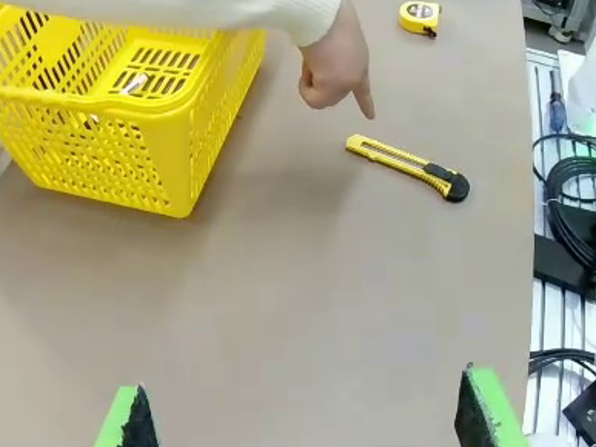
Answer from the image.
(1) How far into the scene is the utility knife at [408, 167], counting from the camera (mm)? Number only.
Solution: 592
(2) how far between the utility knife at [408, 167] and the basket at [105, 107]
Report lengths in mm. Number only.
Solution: 333
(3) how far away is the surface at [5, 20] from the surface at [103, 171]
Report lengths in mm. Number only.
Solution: 191
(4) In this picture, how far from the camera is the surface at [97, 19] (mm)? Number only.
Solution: 384
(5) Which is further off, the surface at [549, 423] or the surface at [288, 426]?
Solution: surface at [549, 423]
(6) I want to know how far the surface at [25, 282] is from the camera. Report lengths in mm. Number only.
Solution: 506
